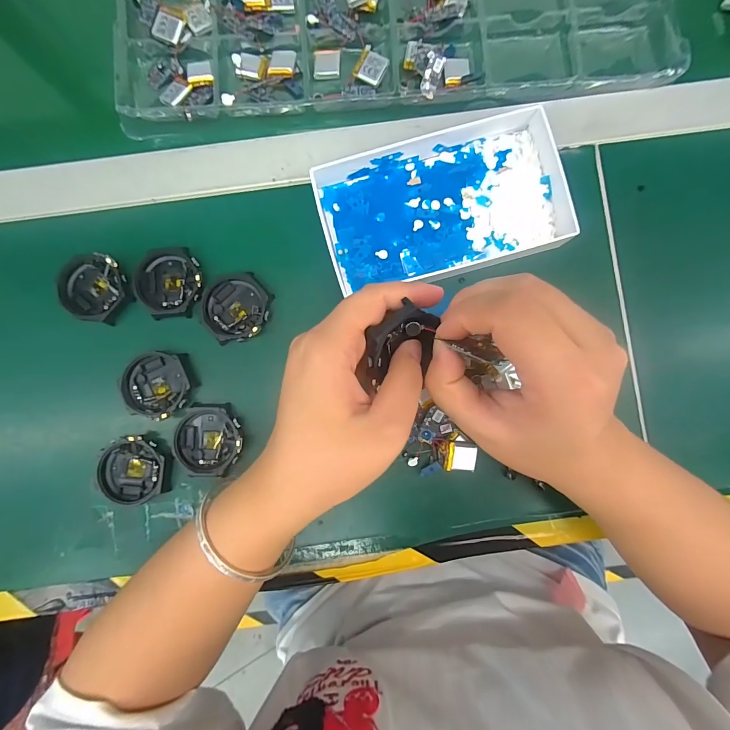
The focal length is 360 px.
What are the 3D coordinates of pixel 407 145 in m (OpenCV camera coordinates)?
(0.031, -0.162, 0.263)

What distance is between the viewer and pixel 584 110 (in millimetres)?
283

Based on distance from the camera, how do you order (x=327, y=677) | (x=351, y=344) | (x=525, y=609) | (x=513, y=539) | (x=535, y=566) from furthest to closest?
(x=535, y=566), (x=525, y=609), (x=513, y=539), (x=327, y=677), (x=351, y=344)

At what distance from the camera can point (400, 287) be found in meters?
0.182

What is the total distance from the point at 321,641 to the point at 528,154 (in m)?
0.469

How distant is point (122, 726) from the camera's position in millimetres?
189

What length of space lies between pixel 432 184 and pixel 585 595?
0.435 metres

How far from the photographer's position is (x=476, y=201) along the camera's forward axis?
0.895ft

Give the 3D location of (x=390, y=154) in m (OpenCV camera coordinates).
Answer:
(0.019, -0.155, 0.264)

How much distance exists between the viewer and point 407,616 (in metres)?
0.303

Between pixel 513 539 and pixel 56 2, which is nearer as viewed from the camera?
pixel 513 539

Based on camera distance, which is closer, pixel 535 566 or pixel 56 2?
pixel 535 566

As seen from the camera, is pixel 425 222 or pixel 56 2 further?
pixel 56 2

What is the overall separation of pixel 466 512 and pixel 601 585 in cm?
18.8

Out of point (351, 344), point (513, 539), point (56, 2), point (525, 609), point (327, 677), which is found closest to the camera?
point (351, 344)

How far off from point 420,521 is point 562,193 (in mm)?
304

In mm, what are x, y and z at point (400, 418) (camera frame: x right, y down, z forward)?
(17, 26, 169)

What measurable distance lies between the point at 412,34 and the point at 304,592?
0.556 m

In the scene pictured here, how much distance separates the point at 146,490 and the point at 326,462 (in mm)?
185

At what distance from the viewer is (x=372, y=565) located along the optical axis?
0.873 feet

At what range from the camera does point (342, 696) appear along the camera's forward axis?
0.700ft

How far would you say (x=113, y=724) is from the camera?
0.189 meters

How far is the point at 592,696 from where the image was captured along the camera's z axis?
0.649 feet
